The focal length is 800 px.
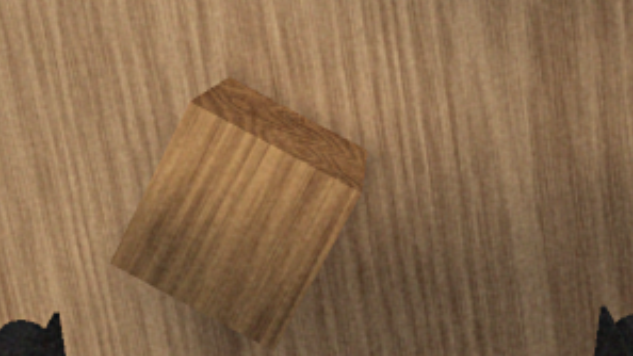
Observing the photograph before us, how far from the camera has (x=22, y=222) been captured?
225 mm

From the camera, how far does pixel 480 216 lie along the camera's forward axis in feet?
0.695

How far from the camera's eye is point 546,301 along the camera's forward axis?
0.216 metres

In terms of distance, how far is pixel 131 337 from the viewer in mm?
230

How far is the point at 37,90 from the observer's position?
0.704ft

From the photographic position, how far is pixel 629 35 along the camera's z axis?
0.644 ft

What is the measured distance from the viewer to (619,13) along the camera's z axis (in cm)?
19.5
